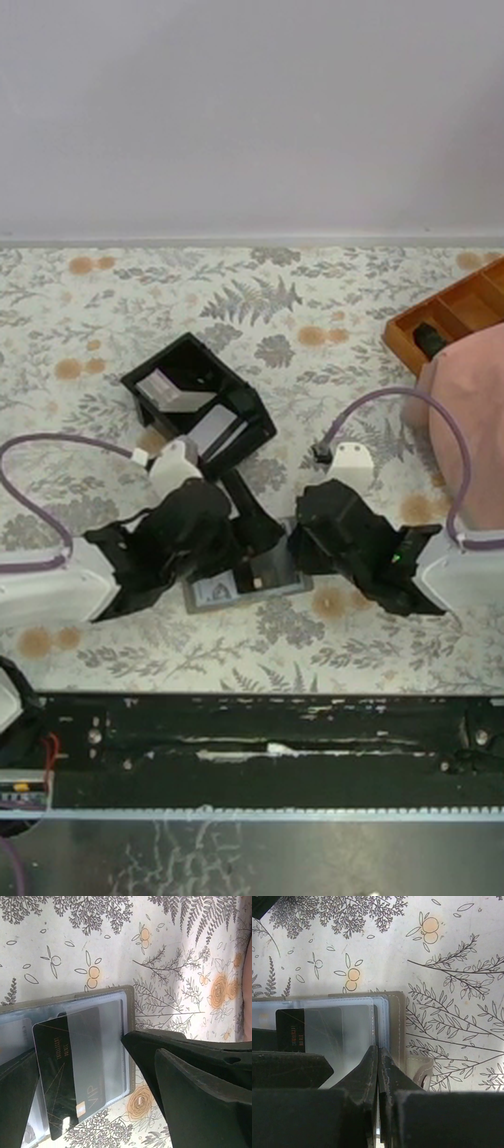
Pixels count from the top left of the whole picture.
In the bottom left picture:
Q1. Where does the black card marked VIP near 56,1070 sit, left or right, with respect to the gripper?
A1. left

